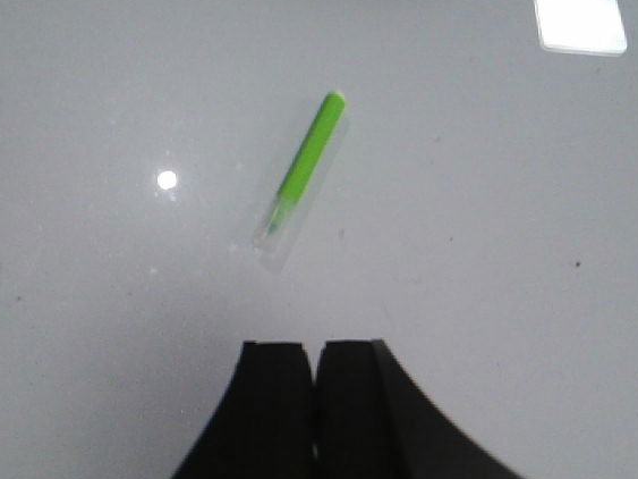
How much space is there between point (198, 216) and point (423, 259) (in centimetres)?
14.7

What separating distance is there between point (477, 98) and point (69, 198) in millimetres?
294

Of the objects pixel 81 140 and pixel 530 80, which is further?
pixel 530 80

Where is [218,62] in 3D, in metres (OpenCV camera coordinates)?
(-0.075, -0.132, 0.415)

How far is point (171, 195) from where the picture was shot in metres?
0.366

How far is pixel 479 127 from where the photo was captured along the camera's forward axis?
15.86 inches

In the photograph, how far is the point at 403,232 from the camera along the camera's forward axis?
0.364m

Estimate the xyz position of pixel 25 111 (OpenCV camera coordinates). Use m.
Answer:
(-0.205, -0.089, 0.387)

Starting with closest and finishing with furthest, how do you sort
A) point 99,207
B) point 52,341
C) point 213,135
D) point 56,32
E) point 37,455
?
point 37,455 < point 52,341 < point 99,207 < point 213,135 < point 56,32

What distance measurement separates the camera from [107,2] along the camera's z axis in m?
0.435

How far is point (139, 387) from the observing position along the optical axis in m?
0.314

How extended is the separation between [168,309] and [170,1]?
0.834 ft

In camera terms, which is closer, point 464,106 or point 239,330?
point 239,330

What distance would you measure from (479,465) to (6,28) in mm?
467

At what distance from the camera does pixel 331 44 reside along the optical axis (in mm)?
429

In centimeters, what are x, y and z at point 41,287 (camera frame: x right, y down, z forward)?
(-16.7, 2.9, 33.5)

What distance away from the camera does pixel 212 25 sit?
1.414 ft

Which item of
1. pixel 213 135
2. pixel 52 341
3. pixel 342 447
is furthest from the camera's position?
pixel 213 135

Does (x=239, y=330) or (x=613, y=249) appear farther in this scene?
(x=613, y=249)

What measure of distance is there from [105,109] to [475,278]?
0.277m

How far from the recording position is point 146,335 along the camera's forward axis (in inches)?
12.86

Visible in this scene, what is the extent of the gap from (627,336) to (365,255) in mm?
163

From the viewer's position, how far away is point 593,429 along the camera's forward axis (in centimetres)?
31.9
